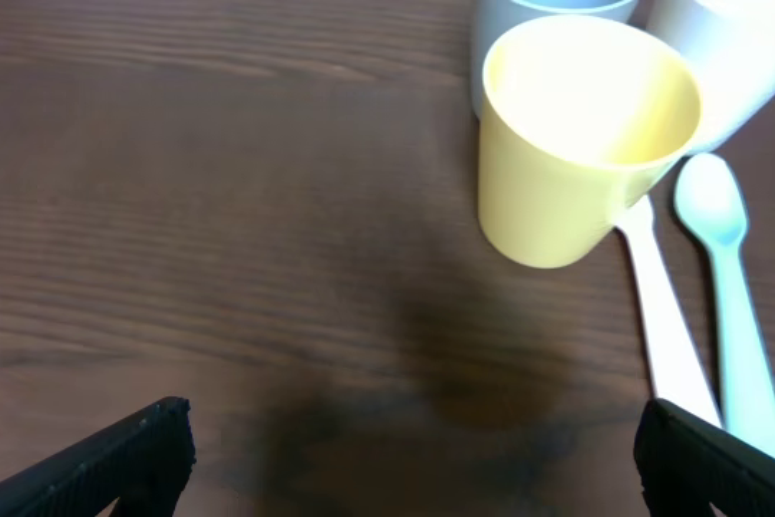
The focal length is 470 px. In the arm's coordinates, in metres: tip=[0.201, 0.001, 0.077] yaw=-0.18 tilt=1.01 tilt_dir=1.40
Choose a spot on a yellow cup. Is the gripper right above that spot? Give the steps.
Yellow cup: pixel (592, 109)
Going straight down, the gripper lands at: (404, 479)
Offset right in the picture ≈ 0.079 m
Offset up in the picture ≈ 0.141 m
Picture right, in the arm's axes = (cos(yaw), sin(yaw)) = (cos(-0.18), sin(-0.18)) = (0.984, -0.179)
Picture up, in the arm's axes = (-sin(yaw), cos(yaw)) = (0.179, 0.984)
Move = offset right × picture right + offset up × picture up = 0.079 × (0.984, -0.179) + 0.141 × (0.179, 0.984) = (0.103, 0.125) m
New position = tip + move = (0.201, 0.001) + (0.103, 0.125) = (0.304, 0.126) m
Length of the move = √(0.103² + 0.125²) = 0.162 m
Lined up (within 0.02 m)? 0.162 ≥ 0.02, so no
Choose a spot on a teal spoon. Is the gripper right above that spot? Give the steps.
Teal spoon: pixel (709, 200)
Going straight down, the gripper lands at: (404, 479)
Offset right in the picture ≈ 0.149 m
Offset up in the picture ≈ 0.127 m
Picture right, in the arm's axes = (cos(yaw), sin(yaw)) = (cos(-0.18), sin(-0.18)) = (0.984, -0.179)
Picture up, in the arm's axes = (-sin(yaw), cos(yaw)) = (0.179, 0.984)
Move = offset right × picture right + offset up × picture up = 0.149 × (0.984, -0.179) + 0.127 × (0.179, 0.984) = (0.169, 0.098) m
New position = tip + move = (0.201, 0.001) + (0.169, 0.098) = (0.370, 0.099) m
Length of the move = √(0.169² + 0.098²) = 0.195 m
Lined up (within 0.02 m)? 0.195 ≥ 0.02, so no
